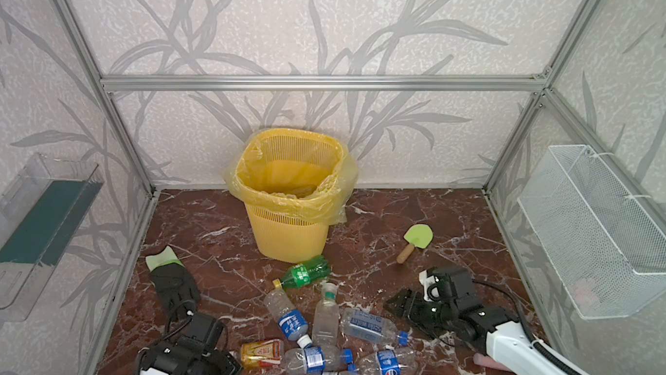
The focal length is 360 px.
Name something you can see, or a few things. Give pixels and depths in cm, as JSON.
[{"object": "green plastic soda bottle", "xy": [317, 268], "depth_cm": 97.3}, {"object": "aluminium frame rail", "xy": [110, 83], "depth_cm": 96.1}, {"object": "green trowel wooden handle", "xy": [421, 235], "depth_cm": 110.7}]
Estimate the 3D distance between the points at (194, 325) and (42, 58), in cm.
67.5
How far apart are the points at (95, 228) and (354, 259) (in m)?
0.73
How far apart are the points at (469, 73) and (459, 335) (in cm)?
71.7
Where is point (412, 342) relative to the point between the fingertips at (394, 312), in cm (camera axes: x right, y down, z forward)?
5.3, 8.5, 3.6
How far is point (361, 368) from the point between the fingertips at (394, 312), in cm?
15.3
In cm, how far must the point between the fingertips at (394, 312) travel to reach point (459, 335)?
22.8
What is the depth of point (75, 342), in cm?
89.2
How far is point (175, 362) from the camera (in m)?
0.57
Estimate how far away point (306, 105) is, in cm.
105.4
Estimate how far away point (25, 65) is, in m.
0.74
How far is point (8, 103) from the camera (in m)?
0.70
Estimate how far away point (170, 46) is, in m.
0.91
